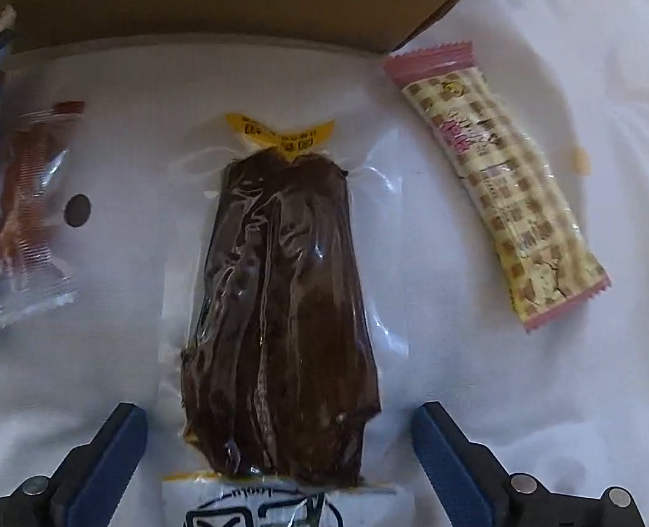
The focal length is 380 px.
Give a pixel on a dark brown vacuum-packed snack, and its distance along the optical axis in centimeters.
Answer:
(279, 316), 8.9 centimeters

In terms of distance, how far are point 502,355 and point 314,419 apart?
6.2 centimetres

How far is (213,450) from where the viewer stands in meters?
0.087

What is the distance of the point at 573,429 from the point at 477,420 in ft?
0.152

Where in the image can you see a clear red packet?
(29,211)

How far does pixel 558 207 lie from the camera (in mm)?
99

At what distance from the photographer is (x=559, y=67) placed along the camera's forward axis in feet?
0.390

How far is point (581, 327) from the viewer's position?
109mm

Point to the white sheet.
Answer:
(630, 205)

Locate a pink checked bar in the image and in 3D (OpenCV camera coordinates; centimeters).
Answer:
(500, 183), at (5.3, -2.5, 10.3)

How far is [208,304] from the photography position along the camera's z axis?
9.5 cm

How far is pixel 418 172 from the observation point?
0.113 meters

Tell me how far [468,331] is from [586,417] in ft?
0.216

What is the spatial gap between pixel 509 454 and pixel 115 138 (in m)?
0.164

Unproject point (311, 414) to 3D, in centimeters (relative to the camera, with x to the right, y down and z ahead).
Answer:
(-0.3, 3.6, 8.4)

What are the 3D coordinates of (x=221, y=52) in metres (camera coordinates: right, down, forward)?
(-0.033, -0.074, 0.112)

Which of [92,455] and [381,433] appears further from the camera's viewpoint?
[381,433]

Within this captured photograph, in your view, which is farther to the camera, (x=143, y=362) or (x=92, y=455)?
(x=143, y=362)

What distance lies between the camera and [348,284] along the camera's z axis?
0.300 feet

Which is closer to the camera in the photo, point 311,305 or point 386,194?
point 311,305

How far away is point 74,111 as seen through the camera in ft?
0.334
